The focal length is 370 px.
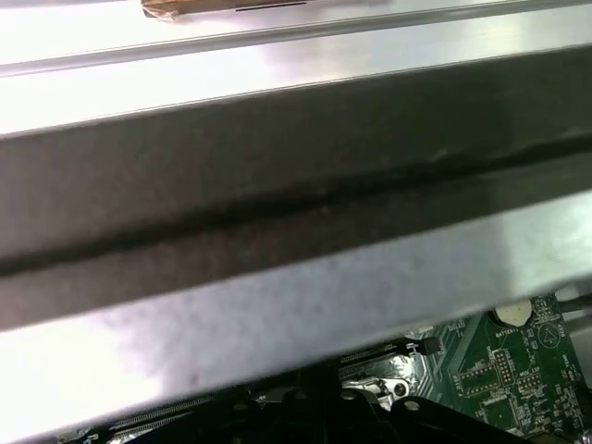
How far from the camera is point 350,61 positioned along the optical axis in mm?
220

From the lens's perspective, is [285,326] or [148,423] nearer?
[285,326]

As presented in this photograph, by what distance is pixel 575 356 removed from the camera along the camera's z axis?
187 millimetres

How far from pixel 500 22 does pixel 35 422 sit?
0.991 feet

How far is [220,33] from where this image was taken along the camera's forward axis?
0.215 meters

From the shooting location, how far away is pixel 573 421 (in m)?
0.181

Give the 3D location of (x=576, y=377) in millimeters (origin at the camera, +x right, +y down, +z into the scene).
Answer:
(144, 77, 185)

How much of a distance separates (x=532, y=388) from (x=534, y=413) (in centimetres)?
1.1

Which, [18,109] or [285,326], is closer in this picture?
[285,326]

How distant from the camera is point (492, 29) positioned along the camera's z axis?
0.777 feet

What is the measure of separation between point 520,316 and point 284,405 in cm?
14.7

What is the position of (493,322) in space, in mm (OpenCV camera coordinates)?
(101, 48, 184)

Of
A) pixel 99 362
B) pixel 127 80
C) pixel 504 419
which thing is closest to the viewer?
pixel 99 362

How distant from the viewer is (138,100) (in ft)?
0.647

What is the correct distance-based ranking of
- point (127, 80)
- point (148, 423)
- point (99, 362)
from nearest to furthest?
point (99, 362) → point (148, 423) → point (127, 80)

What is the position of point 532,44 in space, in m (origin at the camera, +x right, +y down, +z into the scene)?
(0.155, -0.119, 0.236)

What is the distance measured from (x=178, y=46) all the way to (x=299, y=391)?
0.652 feet

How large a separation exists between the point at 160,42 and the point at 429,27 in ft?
0.549

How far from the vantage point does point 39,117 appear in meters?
0.188

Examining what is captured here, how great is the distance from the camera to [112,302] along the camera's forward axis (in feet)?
0.161

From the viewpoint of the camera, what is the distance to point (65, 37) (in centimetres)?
20.0

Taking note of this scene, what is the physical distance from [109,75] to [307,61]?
0.365 ft

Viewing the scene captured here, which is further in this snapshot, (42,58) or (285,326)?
(42,58)
